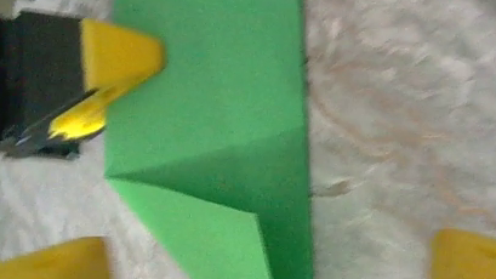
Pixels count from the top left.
How far is the green paper sheet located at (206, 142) beyond where the jaws currently end, along the gripper axis? 12.2 cm.
What's the left-right separation from the fingertips to the green paper sheet? Left by 2.9 cm.
